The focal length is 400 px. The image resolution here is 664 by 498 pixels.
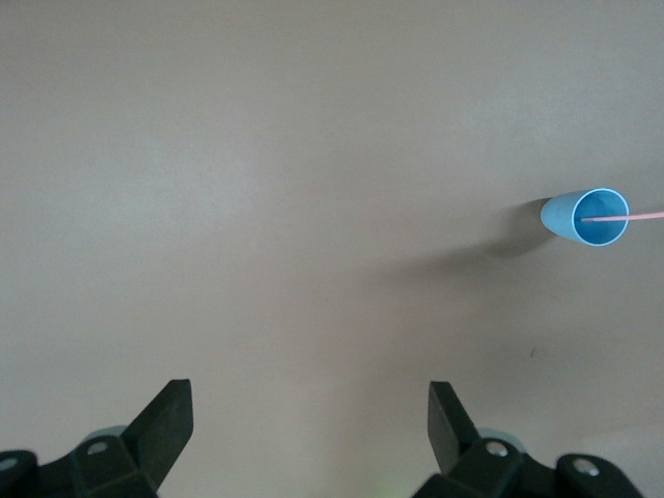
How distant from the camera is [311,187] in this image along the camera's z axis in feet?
2.04

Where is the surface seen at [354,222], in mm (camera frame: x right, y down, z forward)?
(30, -49, 632)

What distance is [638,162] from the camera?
2.069ft

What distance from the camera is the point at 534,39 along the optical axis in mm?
600

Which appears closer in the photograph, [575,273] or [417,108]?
[417,108]

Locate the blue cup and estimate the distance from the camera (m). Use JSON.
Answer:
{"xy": [588, 212], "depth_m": 0.612}

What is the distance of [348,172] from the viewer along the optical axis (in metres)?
0.62

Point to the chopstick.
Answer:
[635,217]

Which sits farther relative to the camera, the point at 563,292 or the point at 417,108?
the point at 563,292

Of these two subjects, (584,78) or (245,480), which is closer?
(584,78)

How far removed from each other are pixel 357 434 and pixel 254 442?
0.17 meters

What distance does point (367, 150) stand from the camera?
61.6 centimetres

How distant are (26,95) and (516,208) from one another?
2.505 feet

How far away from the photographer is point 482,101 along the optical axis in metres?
0.61

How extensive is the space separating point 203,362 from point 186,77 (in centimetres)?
44.6

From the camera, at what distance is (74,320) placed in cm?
64.2

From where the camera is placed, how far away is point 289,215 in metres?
0.63

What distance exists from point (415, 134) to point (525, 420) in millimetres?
519

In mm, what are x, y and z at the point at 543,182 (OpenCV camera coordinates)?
(328, -113, 631)
